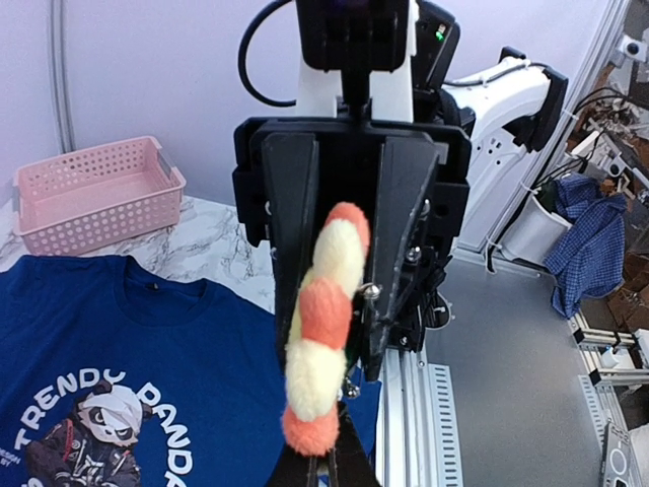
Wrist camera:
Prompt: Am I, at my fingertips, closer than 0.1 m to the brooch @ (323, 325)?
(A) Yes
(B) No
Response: A

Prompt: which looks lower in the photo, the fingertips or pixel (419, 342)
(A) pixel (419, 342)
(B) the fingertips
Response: B

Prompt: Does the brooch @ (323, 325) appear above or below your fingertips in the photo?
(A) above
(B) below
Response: A

